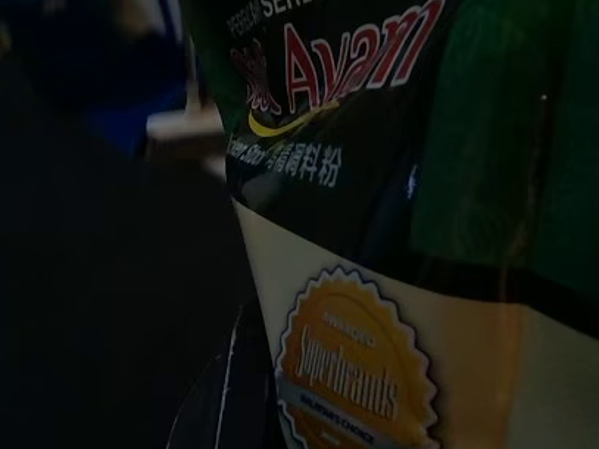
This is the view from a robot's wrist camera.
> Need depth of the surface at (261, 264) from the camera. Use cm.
approx. 7.1 cm
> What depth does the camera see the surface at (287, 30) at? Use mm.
approx. 70 mm
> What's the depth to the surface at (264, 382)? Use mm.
approx. 75 mm
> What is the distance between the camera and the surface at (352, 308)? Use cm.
approx. 6.2 cm
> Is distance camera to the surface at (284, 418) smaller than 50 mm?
no
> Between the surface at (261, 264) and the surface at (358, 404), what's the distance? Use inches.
approx. 0.8 in
